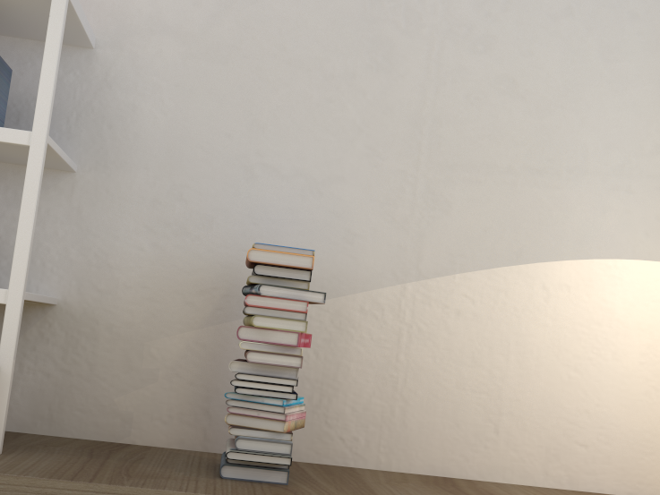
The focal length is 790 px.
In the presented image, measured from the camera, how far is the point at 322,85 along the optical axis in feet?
9.51

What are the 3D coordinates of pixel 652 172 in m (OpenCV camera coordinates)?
(1.21, -0.28, 3.02)

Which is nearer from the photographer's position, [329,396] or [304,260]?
[304,260]

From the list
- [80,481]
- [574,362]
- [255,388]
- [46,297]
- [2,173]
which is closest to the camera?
[80,481]

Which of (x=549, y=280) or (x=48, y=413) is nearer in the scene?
(x=48, y=413)

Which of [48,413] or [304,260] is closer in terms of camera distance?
[304,260]

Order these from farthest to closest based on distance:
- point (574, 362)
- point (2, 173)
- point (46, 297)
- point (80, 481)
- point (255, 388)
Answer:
point (574, 362), point (2, 173), point (46, 297), point (255, 388), point (80, 481)

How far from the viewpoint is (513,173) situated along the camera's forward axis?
9.69 feet

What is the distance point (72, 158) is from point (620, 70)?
204 centimetres

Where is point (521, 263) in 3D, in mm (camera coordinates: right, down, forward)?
(700, 60, 2921)

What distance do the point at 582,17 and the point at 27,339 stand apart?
234cm

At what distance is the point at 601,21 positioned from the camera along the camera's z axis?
3059mm

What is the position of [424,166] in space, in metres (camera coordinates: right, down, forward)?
(0.35, -0.30, 2.91)

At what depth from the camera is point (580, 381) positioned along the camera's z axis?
2.90 meters

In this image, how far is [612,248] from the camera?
2969mm

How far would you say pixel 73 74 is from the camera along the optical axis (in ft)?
9.16

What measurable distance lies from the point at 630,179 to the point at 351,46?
1150 mm

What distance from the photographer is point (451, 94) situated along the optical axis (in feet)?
9.69

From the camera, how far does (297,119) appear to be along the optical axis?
287 cm

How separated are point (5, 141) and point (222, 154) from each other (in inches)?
30.4

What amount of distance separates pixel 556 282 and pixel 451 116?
0.72m

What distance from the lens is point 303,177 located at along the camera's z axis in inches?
112

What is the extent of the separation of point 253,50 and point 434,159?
2.51 ft
